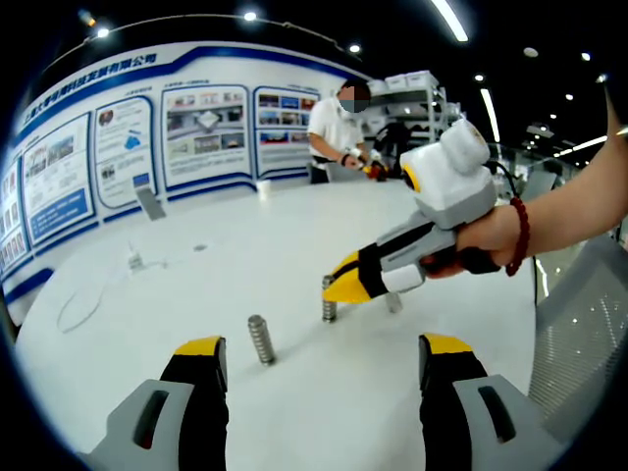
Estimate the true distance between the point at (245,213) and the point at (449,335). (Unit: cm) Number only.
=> 71.1
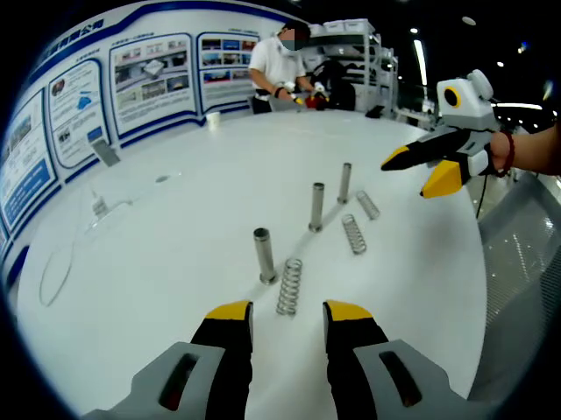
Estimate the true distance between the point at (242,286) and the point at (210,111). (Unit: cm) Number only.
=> 235.8
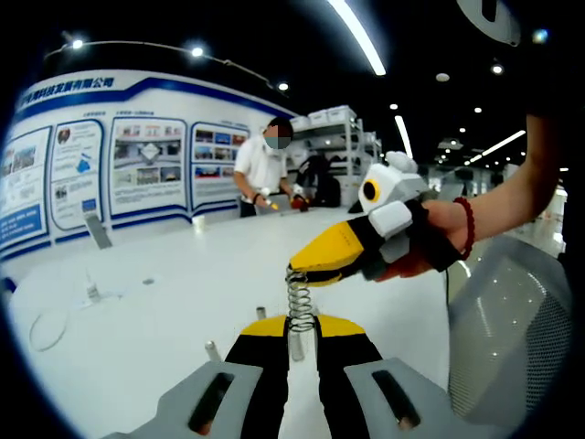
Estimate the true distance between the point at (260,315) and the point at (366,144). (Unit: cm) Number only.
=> 366.0
